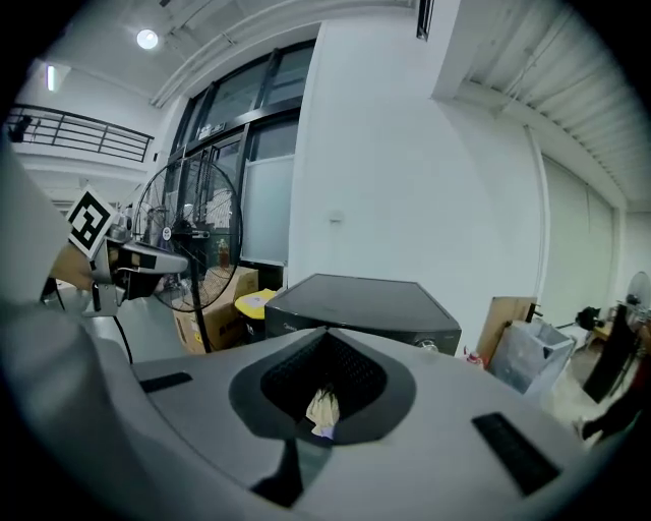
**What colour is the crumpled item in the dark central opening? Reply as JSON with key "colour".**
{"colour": "beige"}

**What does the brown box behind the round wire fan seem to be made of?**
It seems to be made of cardboard.

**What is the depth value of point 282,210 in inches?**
Depth: 65.1 inches.

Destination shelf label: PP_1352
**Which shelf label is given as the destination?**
The destination shelf label is PP_1352.

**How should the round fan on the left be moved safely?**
Switch it off, hold the stand

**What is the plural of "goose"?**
Geese

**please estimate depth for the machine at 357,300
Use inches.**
Somewhere near 21.4 inches.

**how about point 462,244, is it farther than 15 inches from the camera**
Yes

